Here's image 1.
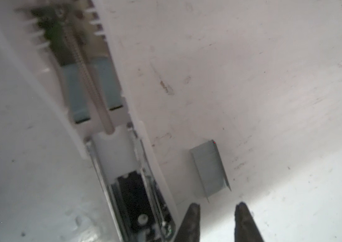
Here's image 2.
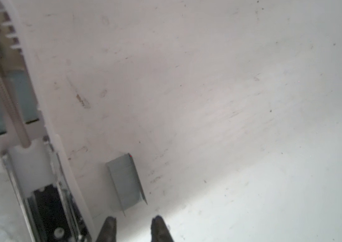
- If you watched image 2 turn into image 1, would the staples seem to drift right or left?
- right
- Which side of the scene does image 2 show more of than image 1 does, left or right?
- right
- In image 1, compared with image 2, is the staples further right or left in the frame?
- right
